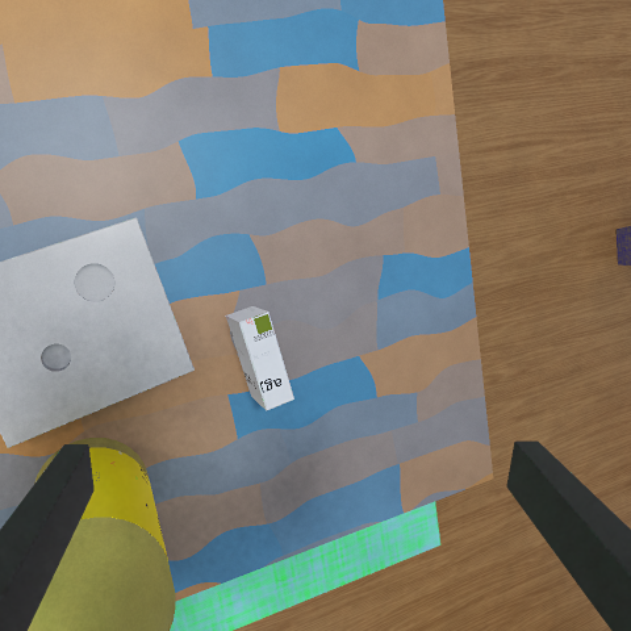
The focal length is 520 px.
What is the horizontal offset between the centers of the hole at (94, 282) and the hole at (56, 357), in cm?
4
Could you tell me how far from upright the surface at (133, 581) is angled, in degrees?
30
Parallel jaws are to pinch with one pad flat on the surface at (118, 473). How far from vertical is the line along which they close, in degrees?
90
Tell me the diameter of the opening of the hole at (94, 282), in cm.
2
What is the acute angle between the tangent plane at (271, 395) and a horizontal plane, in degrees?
2
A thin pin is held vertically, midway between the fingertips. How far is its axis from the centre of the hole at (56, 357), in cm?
6
